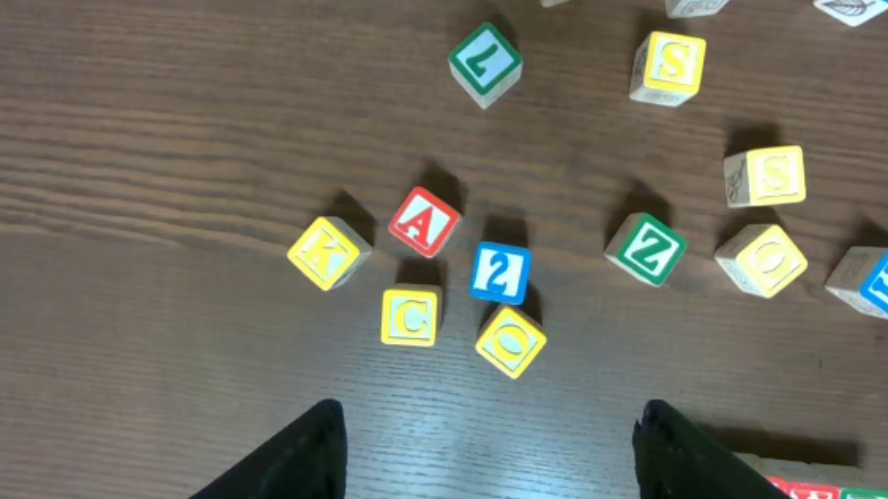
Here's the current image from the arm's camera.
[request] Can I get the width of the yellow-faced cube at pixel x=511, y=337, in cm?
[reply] 3.1 centimetres
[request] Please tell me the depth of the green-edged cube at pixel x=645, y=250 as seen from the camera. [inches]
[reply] 10.9 inches
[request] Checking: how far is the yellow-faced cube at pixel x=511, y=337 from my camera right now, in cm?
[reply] 27.9 centimetres
